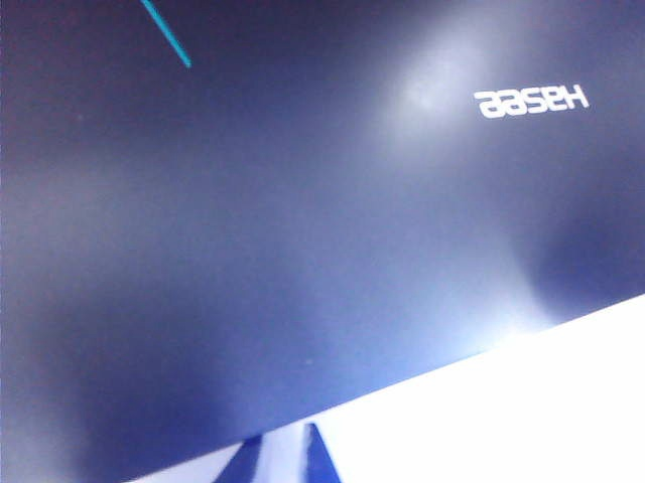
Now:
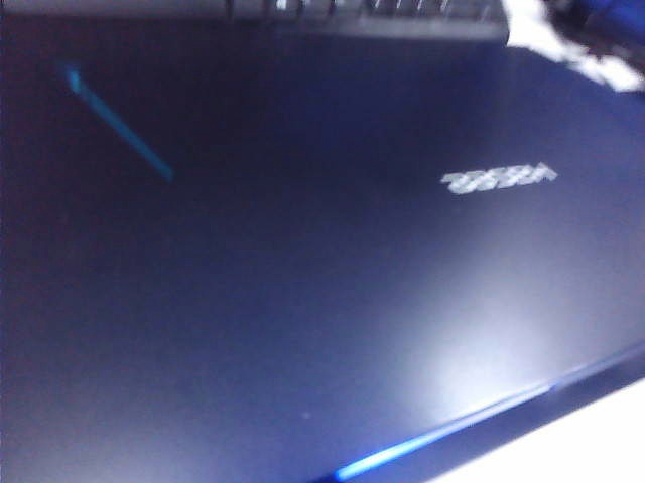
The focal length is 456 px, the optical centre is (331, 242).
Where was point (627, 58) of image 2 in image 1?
out of view
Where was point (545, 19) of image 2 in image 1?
out of view
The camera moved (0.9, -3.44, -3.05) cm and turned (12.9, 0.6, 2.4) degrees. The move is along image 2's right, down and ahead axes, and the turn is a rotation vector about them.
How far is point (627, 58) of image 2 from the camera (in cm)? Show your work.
In image 1: out of view, so can't triangulate
Estimated depth ≈ 43.5 cm
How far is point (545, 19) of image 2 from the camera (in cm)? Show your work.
In image 1: out of view, so can't triangulate
Estimated depth ≈ 43.4 cm
